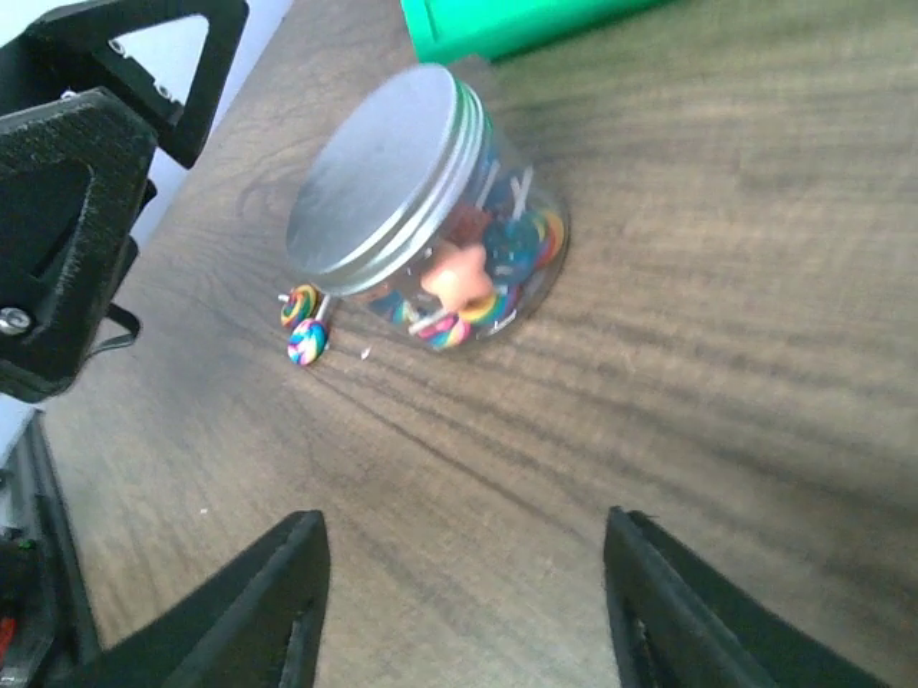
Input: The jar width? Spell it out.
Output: eight centimetres
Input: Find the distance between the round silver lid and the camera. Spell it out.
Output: seventeen centimetres
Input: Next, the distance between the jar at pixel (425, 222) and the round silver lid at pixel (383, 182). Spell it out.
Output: two centimetres
